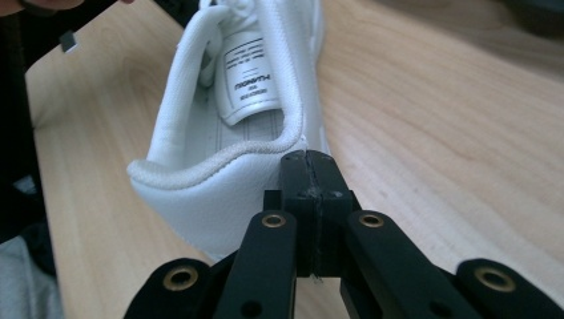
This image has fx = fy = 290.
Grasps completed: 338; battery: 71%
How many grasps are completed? 338 grasps have been completed.
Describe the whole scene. A white shoe sits on a light wood-look surface, with its padded opening and printed tongue label in view. A black gripper with brass-coloured fittings reaches in from the bottom and is at the shoe's heel. Part of a hand shows at the top left, and there is dark and grey material along the left edge.
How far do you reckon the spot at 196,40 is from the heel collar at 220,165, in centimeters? 9 centimetres
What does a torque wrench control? How tightly a fastener is turned
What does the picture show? It shows a black gripper at the heel of a white shoe on a light wood-look surface.
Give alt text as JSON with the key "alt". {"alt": "A black gripper at the heel of a white shoe on a light wood-look surface"}
